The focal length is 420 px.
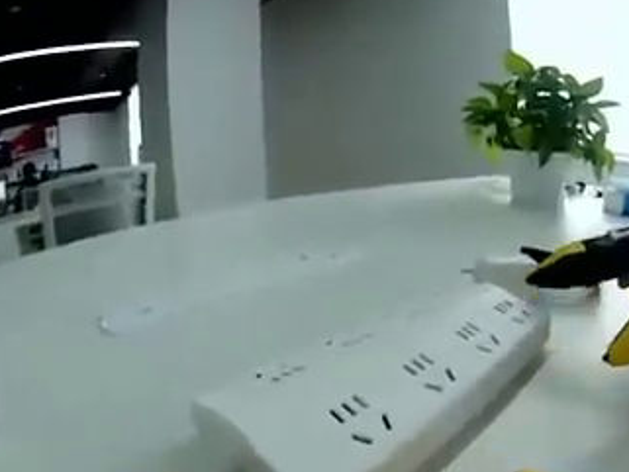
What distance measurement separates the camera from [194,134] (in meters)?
2.612

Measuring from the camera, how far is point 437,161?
2518 mm

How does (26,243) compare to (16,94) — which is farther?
(16,94)

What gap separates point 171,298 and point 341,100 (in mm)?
2834

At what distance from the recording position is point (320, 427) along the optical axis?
139mm

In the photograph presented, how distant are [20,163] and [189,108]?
3.104 m

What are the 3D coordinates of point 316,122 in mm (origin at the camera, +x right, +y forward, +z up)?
(9, 3209, 900)

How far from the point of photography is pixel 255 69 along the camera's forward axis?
9.130 ft

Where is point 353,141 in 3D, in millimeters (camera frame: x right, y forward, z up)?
(278, 2979, 689)

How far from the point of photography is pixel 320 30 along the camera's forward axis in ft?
9.869

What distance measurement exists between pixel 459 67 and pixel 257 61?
1378 millimetres

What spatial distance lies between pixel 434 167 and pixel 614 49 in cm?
136.5

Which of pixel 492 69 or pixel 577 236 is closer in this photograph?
pixel 577 236

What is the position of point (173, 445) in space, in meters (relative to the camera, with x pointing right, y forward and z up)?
(-0.069, 0.171, -0.097)

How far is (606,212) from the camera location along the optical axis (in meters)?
0.750

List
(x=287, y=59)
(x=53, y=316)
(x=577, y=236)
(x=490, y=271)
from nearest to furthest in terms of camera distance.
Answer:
(x=490, y=271) < (x=53, y=316) < (x=577, y=236) < (x=287, y=59)

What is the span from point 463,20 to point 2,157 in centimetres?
494.8

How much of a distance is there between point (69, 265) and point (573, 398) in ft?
2.111

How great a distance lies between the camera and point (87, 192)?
133.5cm

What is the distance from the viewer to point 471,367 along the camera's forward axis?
0.578 feet

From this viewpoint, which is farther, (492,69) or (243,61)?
(243,61)

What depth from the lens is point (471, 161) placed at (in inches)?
92.77

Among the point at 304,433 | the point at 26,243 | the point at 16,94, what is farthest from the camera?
the point at 16,94
